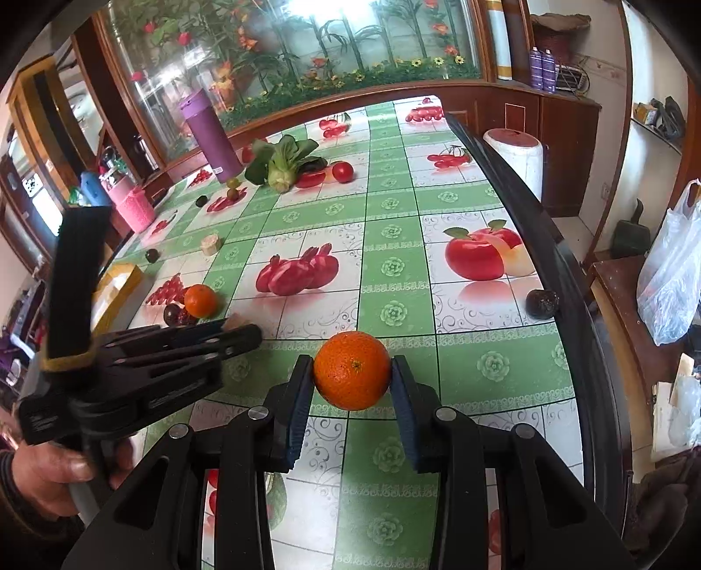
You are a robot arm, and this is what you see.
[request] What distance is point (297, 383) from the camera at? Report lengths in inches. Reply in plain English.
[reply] From the lens, point (297, 383) is about 3.8 inches away.
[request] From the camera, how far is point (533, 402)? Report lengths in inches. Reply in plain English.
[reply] The picture puts point (533, 402) at a depth of 5.1 inches.
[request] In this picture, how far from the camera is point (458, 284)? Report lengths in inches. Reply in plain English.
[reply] Looking through the camera, point (458, 284) is about 8.0 inches away.
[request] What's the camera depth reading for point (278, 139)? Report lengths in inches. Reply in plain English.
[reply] The depth of point (278, 139) is 20.5 inches.
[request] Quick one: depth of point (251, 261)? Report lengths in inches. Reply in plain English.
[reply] Point (251, 261) lies at roughly 11.5 inches from the camera.
